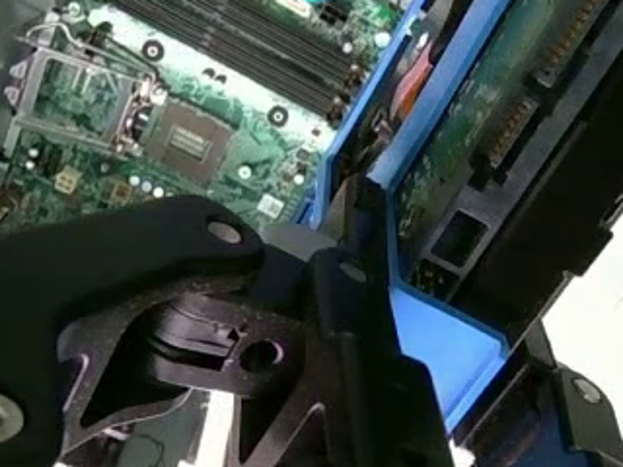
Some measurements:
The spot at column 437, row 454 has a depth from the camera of 3.3 in.
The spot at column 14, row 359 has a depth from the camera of 3.0 in.
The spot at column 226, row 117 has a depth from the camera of 17.6 in.
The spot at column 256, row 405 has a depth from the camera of 4.4 in.
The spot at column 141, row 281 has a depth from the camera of 3.7 in.
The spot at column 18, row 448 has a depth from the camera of 2.6 in.
